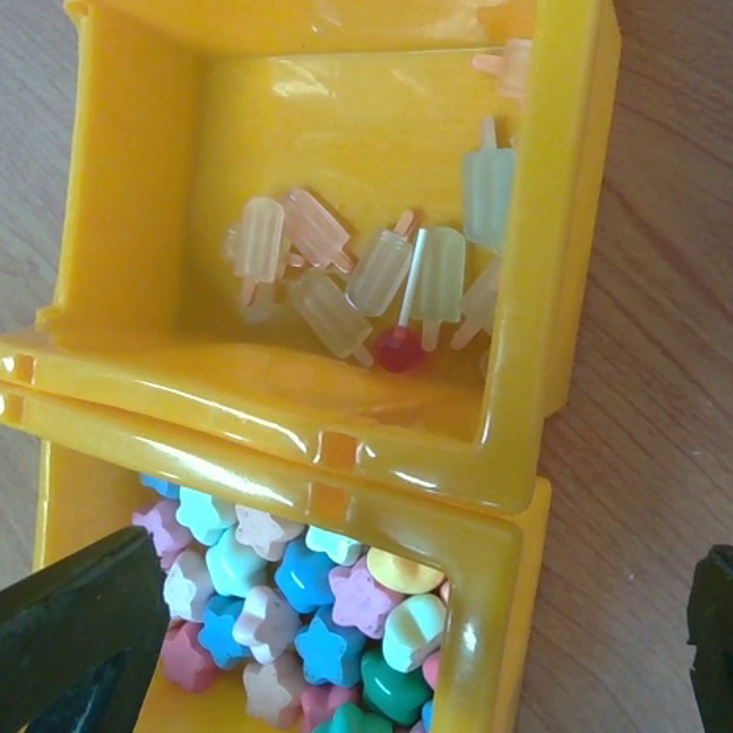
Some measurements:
The sideways correction needed to align the end effector with the yellow bin at <229, 90> is 72 mm left.
The fingertips would draw level with the yellow bin at <229, 90> after a forward move of 161 mm.
